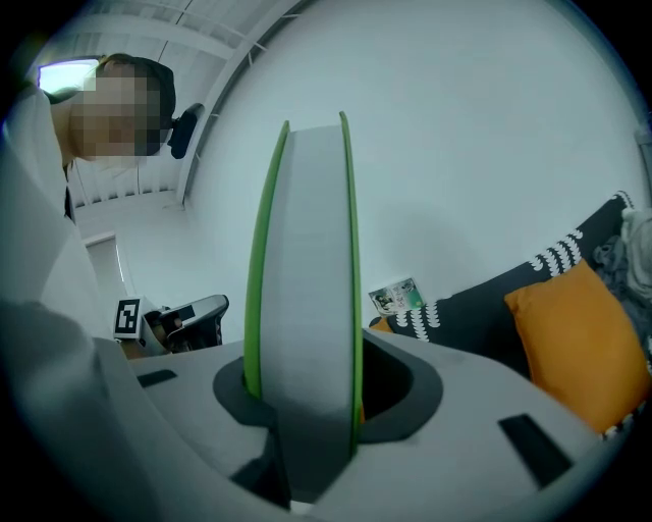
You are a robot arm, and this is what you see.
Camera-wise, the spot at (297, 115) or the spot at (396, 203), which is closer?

the spot at (396, 203)

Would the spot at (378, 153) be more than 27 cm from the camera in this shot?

yes

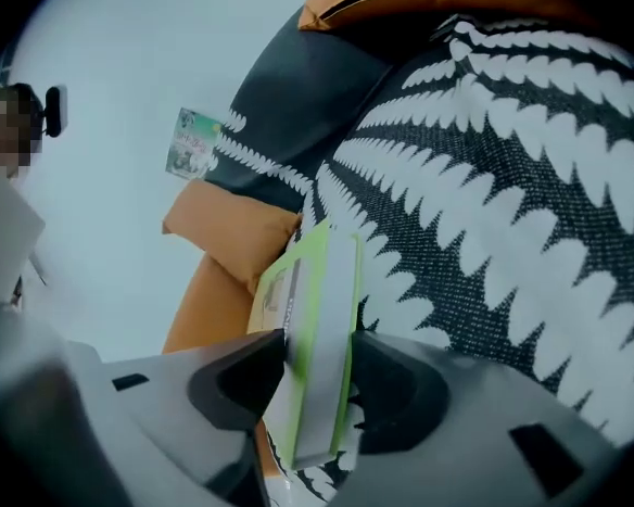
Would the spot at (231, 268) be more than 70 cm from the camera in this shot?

no

